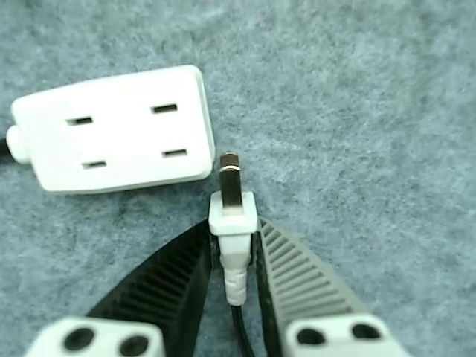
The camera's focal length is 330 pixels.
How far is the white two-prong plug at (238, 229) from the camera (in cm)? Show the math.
Real span ≈ 1.6 cm
Edge pixels: (210, 229), (256, 229)
Apparent span = 256 − 210 = 46 px
Distance from the camera = focal length × real span / apparent span = 330 × 1.6 / 46 = 11.5 cm
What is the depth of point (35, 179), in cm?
11.4
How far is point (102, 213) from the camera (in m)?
0.120
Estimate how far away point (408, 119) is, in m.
0.125
